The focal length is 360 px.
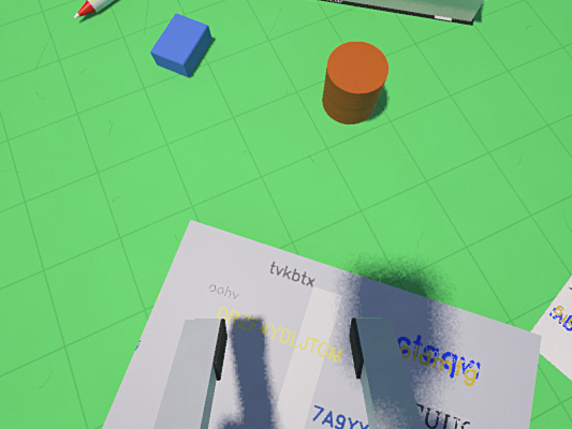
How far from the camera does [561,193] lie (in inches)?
7.50

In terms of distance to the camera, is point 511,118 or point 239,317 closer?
point 239,317

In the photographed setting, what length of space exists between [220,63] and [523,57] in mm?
183

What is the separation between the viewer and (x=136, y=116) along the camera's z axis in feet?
0.679

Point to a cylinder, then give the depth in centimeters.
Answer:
(353, 82), 17.7 centimeters

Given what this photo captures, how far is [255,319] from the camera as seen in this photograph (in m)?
0.162

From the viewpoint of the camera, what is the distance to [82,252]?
186 millimetres

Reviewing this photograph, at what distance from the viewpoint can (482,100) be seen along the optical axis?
207 millimetres

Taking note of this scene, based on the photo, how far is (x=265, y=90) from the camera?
0.210 meters

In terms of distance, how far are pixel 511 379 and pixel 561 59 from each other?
18.8 cm

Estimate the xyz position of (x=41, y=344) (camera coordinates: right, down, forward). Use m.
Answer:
(-0.118, 0.063, 0.174)

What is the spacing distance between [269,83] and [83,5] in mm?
125

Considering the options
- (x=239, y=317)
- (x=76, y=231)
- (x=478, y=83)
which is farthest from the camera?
(x=478, y=83)

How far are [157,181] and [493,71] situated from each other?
20.6 cm

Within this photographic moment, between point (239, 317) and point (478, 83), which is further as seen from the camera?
point (478, 83)

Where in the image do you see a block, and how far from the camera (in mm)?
[181,45], 205 mm

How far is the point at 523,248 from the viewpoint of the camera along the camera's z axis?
0.183 meters

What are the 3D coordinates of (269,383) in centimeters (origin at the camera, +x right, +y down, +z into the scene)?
(-0.7, 7.3, 15.5)

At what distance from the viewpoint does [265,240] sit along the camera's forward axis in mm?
186
